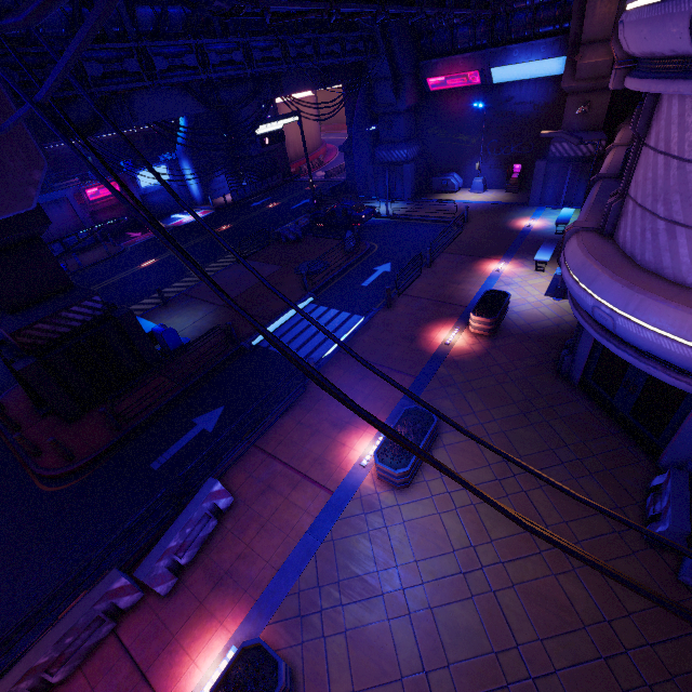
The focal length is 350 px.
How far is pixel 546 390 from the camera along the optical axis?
35.9ft

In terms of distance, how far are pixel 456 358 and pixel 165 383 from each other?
1153 cm

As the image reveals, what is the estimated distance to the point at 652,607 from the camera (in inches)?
257

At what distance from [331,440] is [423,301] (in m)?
8.48

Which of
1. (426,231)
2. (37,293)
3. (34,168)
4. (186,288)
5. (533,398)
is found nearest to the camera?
(34,168)

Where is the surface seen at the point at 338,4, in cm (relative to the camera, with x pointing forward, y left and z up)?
(852, 17, 840)

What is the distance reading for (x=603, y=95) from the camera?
1928cm

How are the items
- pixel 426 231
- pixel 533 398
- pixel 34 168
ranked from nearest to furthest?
1. pixel 34 168
2. pixel 533 398
3. pixel 426 231

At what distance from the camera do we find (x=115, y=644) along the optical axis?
7.30m

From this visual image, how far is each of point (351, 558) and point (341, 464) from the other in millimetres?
2492

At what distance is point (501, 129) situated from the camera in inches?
997

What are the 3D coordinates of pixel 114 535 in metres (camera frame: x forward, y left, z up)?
(7.90, 5.29, -4.33)

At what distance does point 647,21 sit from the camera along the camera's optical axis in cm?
539

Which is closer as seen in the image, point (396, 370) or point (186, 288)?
point (396, 370)

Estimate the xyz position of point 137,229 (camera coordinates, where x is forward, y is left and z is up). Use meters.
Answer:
(34.59, 20.81, 11.62)

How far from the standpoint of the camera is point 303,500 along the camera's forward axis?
9.24m

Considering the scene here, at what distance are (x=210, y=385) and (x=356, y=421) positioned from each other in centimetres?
645

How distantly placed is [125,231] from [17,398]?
25401mm

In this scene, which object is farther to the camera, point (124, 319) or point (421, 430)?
point (124, 319)

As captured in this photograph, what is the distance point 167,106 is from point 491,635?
23081 mm

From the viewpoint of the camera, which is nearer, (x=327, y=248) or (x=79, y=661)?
(x=79, y=661)

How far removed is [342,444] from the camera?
10.5m

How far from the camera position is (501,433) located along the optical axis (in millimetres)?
9977
